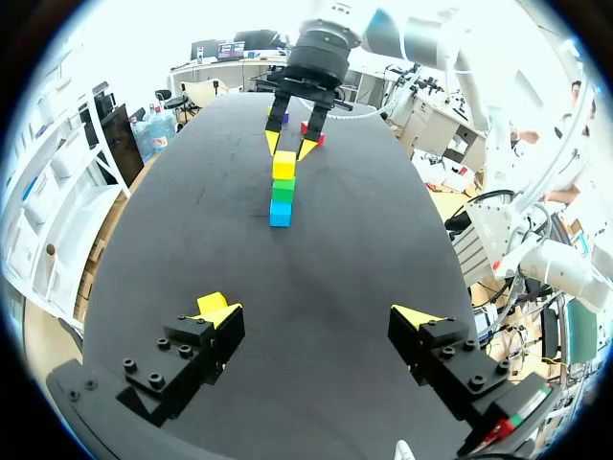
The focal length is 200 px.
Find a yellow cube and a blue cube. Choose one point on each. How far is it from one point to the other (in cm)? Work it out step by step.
Yellow cube: pixel (283, 162), depth ≈ 26.4 cm
Blue cube: pixel (280, 210), depth ≈ 28.9 cm
Difference in the image plane ≈ 6.5 cm
Depth difference = 28.9 - 26.4 = 2.5 cm
Total distance = √(difference in the image plane² + depth difference²) = √(6.5² + 2.5²) = 7.0 cm
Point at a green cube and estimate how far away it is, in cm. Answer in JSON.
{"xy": [283, 189], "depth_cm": 27.7}
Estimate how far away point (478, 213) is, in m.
0.495
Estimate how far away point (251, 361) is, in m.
0.195
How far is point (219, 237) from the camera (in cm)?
28.1
